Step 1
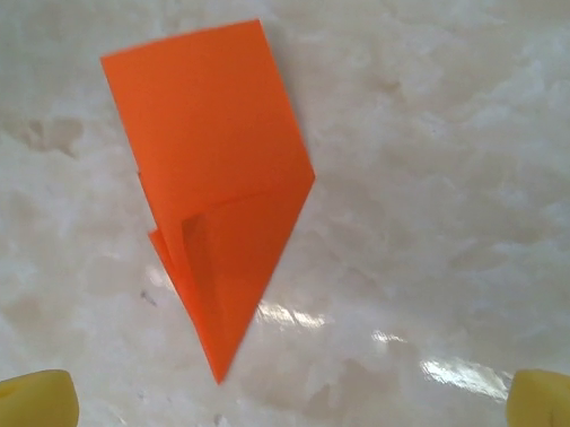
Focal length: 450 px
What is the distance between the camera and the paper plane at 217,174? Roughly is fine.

I'd say 24 centimetres.

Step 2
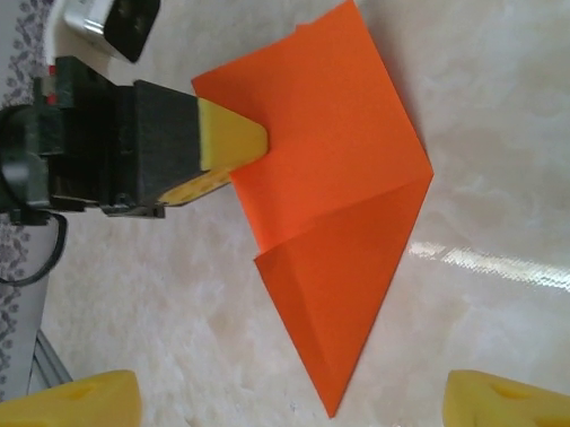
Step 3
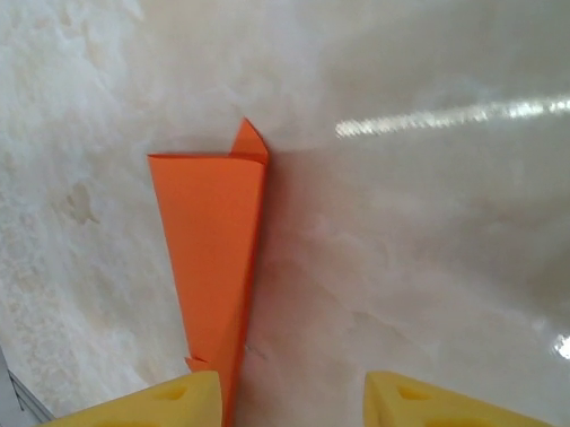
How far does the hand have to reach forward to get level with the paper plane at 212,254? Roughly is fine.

About 9 centimetres along the axis.

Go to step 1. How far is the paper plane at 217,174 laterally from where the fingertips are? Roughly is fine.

4 centimetres to the left.

